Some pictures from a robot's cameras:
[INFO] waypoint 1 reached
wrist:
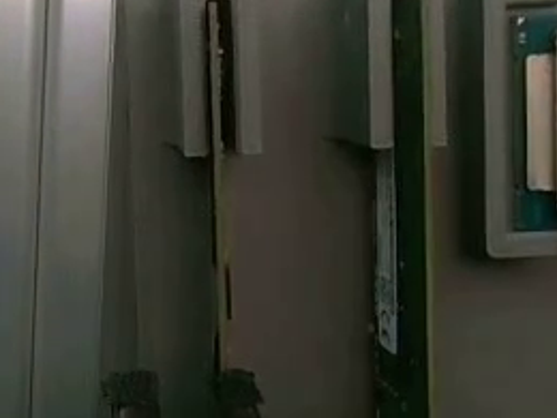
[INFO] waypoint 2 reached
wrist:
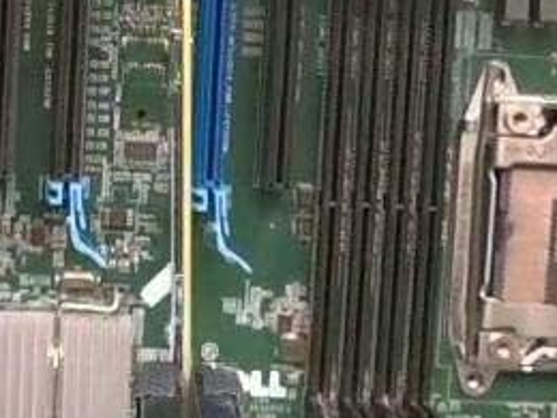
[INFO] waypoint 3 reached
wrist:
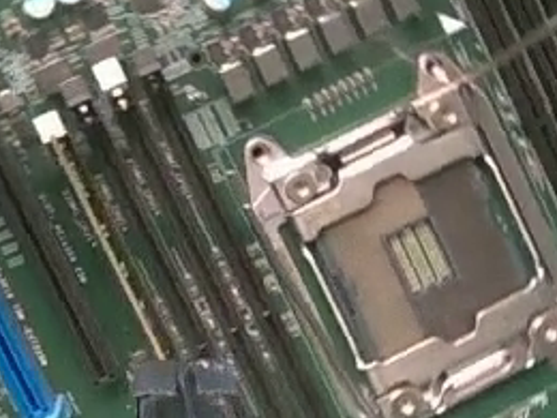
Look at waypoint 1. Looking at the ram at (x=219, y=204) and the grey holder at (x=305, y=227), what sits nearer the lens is the ram.
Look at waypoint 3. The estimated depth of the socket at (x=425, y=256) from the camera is 0.257 meters.
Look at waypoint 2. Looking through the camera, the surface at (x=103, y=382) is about 0.249 meters away.
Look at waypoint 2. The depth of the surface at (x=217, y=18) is 0.239 meters.
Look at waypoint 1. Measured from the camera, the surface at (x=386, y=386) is 0.191 meters away.
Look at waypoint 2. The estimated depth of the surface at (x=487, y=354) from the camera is 0.277 meters.
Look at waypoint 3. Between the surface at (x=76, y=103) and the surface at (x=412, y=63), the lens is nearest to the surface at (x=76, y=103).
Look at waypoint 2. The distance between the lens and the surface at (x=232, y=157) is 0.255 meters.
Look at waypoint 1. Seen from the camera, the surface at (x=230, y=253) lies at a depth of 0.188 meters.
